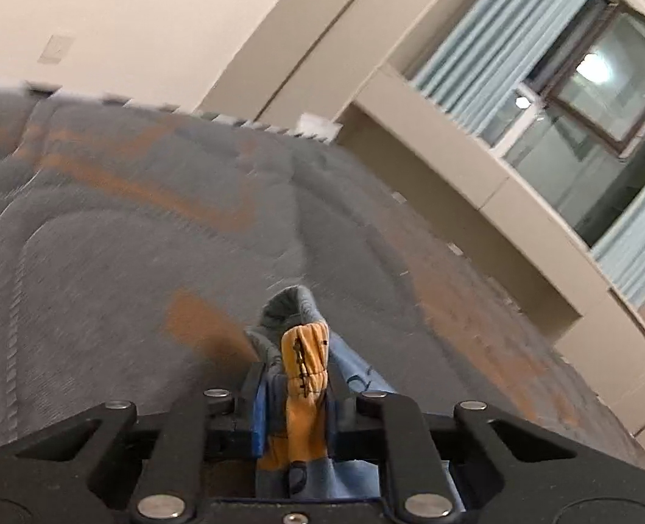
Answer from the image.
The point at (447, 118) sits 1.73 m from the camera.
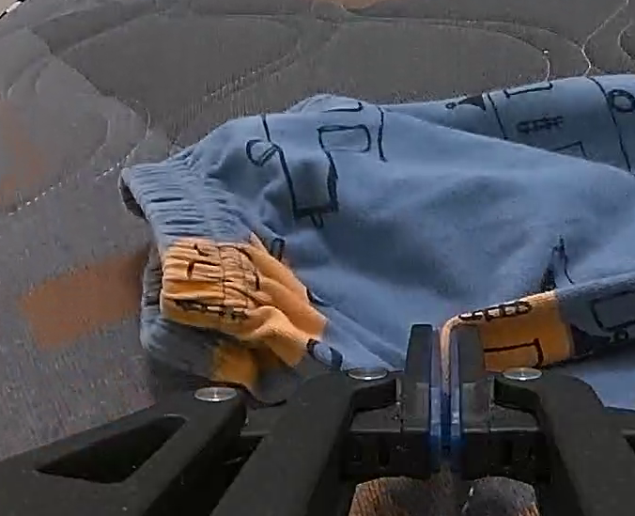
The point at (74, 105) sits 0.44 m from the camera.
